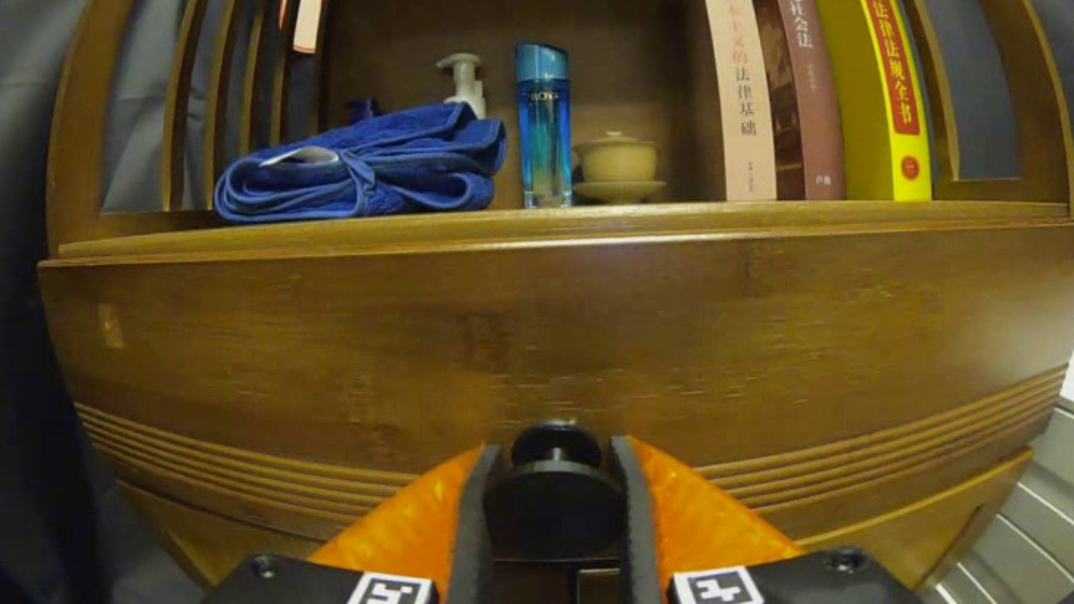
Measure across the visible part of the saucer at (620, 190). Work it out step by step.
Physical size ≈ 8.2 cm
Opposite edges: (573, 193), (659, 191)
Size in the image = √((659 − 573)² + (193 − 191)²) = 86 px
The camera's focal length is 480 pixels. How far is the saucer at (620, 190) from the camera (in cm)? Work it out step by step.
Depth = focal length × physical size / size in the image = 480 × 8.2 / 86 = 45.8 cm
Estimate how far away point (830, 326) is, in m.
0.151
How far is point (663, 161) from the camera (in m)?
0.515
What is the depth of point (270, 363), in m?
0.154
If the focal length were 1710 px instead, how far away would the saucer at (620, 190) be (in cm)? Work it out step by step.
Depth = focal length × physical size / size in the image = 1710 × 8.2 / 86 = 163.0 cm
